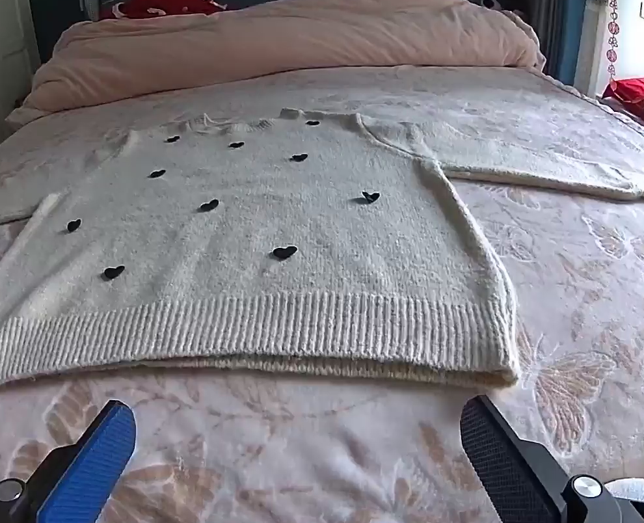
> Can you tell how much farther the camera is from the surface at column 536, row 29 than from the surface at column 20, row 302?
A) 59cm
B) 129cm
B
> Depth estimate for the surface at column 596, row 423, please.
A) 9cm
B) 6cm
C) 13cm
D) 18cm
D
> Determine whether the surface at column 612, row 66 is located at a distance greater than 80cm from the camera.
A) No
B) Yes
B
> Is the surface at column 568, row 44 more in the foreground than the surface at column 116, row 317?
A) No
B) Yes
A
